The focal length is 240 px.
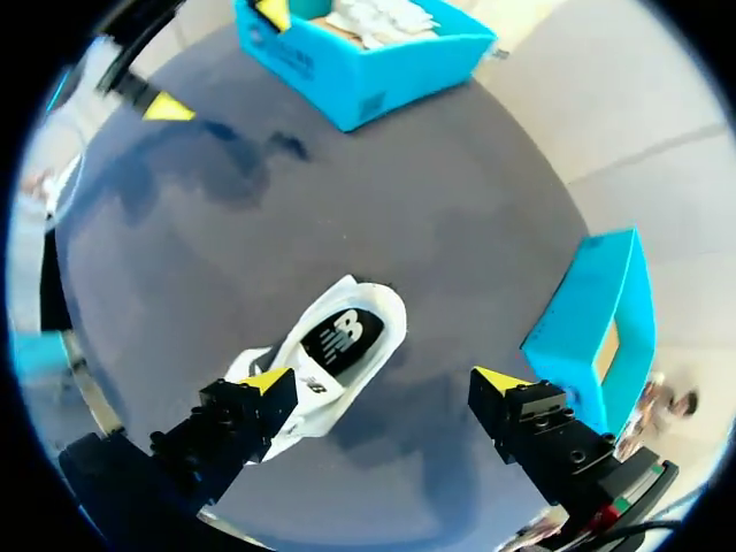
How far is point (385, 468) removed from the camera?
0.279 m

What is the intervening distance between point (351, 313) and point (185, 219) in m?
0.260

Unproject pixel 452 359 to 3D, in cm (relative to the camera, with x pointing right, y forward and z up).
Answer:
(9.2, 30.5, -10.3)

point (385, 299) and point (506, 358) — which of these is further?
point (506, 358)

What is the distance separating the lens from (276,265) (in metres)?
0.263

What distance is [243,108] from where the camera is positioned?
254mm

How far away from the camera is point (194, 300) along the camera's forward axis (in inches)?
9.34

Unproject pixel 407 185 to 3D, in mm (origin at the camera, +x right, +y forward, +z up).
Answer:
(32, 301, 128)

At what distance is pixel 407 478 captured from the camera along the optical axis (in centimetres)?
28.6

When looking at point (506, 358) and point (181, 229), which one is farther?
point (506, 358)

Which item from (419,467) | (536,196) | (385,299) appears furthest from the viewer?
(536,196)

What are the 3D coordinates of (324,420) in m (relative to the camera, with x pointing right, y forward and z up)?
(-0.047, 0.167, -0.110)

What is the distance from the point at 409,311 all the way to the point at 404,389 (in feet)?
0.336

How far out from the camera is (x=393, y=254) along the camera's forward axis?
293 mm

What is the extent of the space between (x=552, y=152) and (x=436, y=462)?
1.533 metres

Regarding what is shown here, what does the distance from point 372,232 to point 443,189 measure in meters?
0.122

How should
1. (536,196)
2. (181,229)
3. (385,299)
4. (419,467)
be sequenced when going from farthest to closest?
(536,196)
(419,467)
(181,229)
(385,299)

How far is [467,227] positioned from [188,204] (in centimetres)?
39.2

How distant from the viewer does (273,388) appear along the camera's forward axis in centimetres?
8.0

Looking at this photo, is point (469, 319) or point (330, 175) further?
point (469, 319)

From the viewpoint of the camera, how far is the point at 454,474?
0.995 feet

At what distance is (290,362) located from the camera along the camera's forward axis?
0.177m

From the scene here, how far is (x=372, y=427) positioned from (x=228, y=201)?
34.7 centimetres
